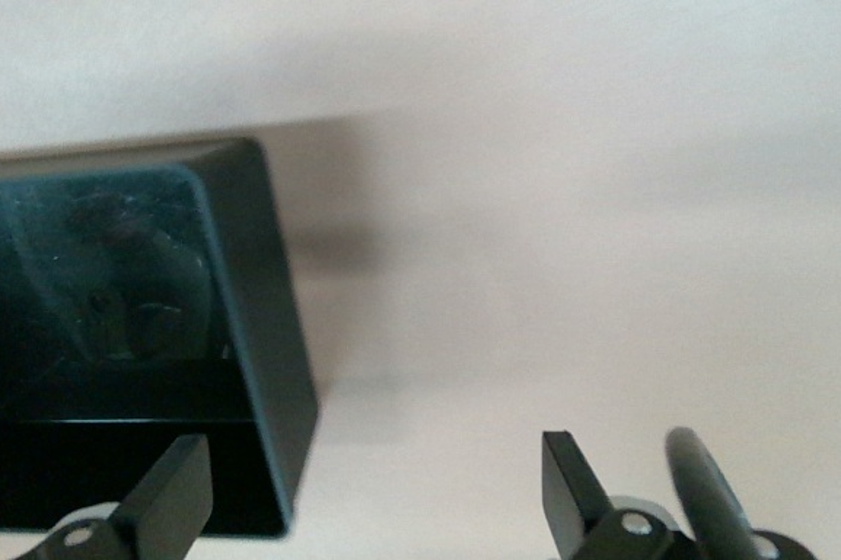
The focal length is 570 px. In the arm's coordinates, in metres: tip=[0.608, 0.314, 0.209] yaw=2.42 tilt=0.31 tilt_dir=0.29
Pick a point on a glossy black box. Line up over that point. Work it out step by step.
Glossy black box: at (120, 306)
Spot straight below the gripper: (447, 206)
Error right in the image ≈ -0.230 m
Error up in the image ≈ -0.076 m
Image right, in the arm's axes = (cos(yaw), sin(yaw)) = (cos(2.42), sin(2.42)) = (-0.751, 0.661)
Image up, in the arm's axes = (-sin(yaw), cos(yaw)) = (-0.661, -0.751)
Move = error right × image right + error up × image up = -0.230 × (-0.751, 0.661) + (-0.076) × (-0.661, -0.751) = (0.223, -0.095) m
New position = tip + move = (0.608, 0.314) + (0.223, -0.095) = (0.831, 0.219) m
Length of the move = √(0.223² + (-0.095)²) = 0.242 m
Lined up before the move (within 0.02 m)? 0.242 ≥ 0.02, so no
